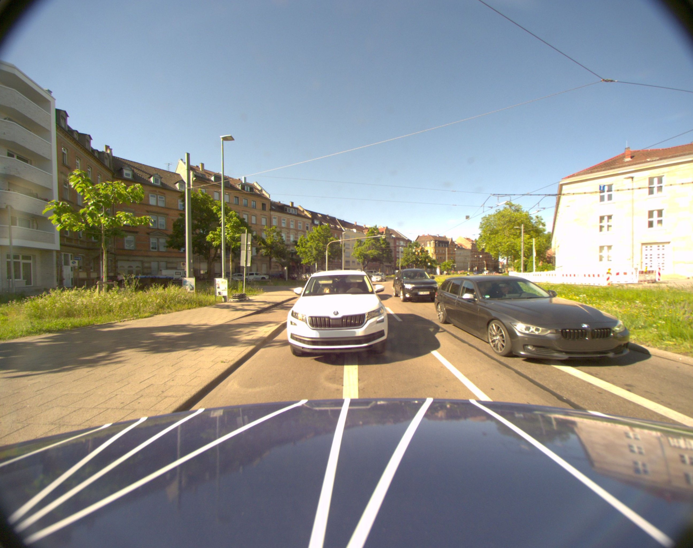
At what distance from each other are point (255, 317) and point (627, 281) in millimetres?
26813

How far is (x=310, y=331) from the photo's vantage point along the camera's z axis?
13.0 feet

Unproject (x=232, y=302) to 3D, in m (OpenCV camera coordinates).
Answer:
(-6.24, 1.39, 13.17)

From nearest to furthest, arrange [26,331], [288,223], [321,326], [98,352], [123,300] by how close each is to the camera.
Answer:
[321,326] → [98,352] → [26,331] → [123,300] → [288,223]

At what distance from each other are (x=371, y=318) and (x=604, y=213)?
128 ft

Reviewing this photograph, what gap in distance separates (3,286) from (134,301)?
23.1 meters

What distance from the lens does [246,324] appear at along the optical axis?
8177 millimetres

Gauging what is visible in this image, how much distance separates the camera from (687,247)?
2473 cm

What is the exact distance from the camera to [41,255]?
23220 mm

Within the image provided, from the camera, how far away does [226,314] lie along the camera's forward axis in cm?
987

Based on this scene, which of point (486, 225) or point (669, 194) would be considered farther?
point (486, 225)

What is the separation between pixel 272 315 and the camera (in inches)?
409

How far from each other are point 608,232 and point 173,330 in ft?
137

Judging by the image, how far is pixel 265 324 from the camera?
26.8ft

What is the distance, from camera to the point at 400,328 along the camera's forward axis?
726 cm

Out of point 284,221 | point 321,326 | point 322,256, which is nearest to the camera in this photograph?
point 321,326

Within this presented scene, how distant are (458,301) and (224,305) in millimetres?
11064

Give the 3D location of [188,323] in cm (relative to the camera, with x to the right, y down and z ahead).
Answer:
(-521, 152, 797)

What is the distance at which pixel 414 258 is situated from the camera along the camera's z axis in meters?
76.0

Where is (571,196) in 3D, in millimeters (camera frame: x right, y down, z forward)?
(27674, -9883, 30141)

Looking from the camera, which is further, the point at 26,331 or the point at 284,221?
the point at 284,221

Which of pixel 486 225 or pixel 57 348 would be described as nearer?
pixel 57 348

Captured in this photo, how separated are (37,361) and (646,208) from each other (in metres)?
44.8
